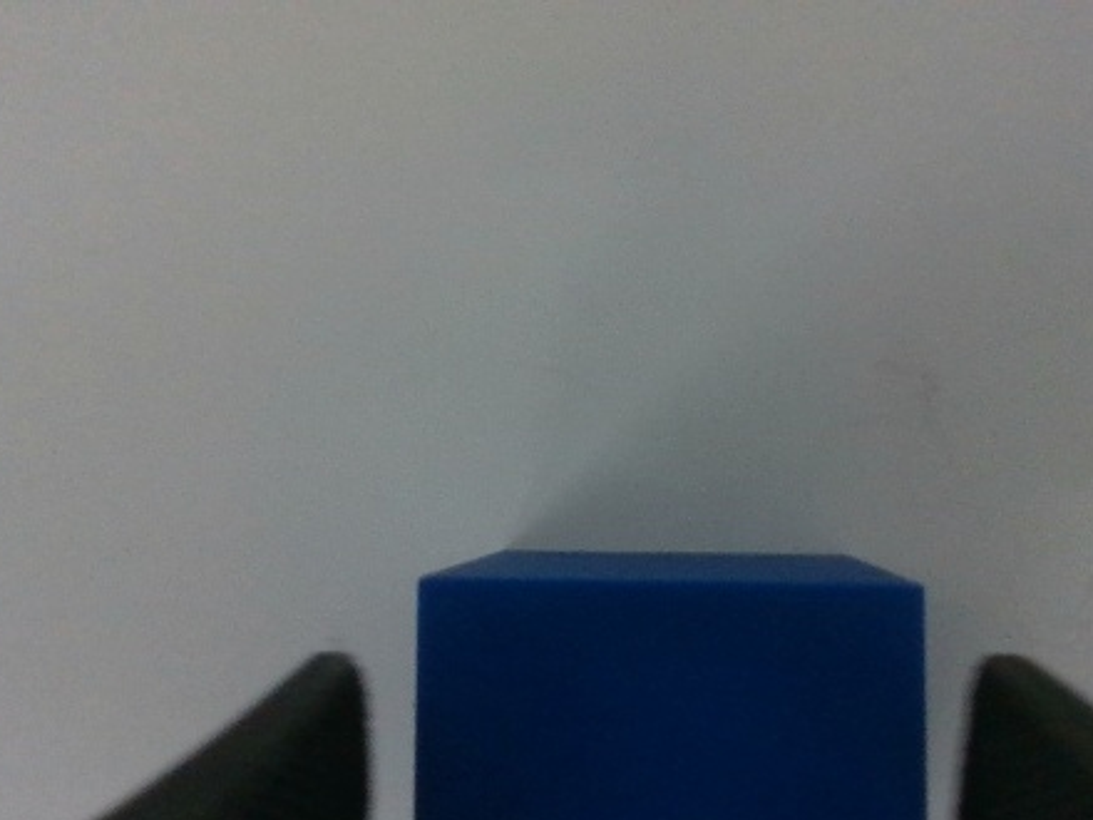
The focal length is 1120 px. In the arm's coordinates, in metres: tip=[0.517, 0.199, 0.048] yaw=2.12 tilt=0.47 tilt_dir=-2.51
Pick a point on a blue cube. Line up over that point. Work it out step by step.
Blue cube: at (674, 694)
Where the gripper would land: (651, 756)
Gap right in the picture ≈ 0.002 m
Gap up in the picture ≈ 0.007 m
Picture right, in the arm's axes = (cos(yaw), sin(yaw)) = (cos(2.12), sin(2.12)) = (-0.522, 0.853)
Picture up, in the arm's axes = (-sin(yaw), cos(yaw)) = (-0.853, -0.522)
Move = gap right × picture right + gap up × picture up = 0.002 × (-0.522, 0.853) + 0.007 × (-0.853, -0.522) = (-0.007, -0.002) m
Goal = tip + move = (0.517, 0.199) + (-0.007, -0.002) = (0.510, 0.197) m
Length of the move = √((-0.007)² + (-0.002)²) = 0.007 m
Lined up already (within 0.02 m)? 0.007 < 0.02, so yes
